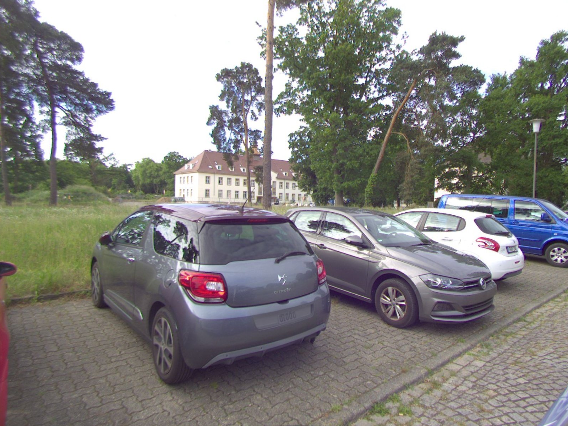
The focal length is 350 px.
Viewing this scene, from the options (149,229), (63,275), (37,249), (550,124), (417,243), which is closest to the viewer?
(149,229)

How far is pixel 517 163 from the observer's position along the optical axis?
4592 centimetres

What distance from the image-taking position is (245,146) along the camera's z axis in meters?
52.4

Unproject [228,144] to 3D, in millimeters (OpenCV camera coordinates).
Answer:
(-8358, -9911, 53286)

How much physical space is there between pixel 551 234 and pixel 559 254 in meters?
0.56

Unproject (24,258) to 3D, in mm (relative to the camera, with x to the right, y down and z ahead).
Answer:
(-4616, 781, 6480)

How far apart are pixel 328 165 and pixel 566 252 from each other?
37.0m

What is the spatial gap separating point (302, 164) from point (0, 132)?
47.7m

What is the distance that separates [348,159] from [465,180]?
15212 millimetres

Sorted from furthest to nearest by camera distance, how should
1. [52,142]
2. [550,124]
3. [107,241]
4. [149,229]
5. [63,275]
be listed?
[550,124], [52,142], [63,275], [107,241], [149,229]

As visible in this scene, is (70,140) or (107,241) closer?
(107,241)

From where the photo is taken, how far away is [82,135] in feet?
137

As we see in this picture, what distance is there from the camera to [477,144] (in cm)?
4718

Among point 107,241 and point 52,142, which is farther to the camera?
point 52,142

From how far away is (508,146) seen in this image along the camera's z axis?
53.6 m

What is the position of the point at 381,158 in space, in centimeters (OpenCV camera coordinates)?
(1129, -598, 3996)

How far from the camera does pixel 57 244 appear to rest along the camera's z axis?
321 inches

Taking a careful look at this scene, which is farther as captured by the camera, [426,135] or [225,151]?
[225,151]

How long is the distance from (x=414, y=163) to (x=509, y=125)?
53.6ft

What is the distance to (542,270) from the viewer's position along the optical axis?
28.6 ft

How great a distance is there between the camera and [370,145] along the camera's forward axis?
40634 mm

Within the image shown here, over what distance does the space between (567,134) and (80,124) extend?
2383 inches

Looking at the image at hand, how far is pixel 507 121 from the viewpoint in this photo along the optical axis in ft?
152
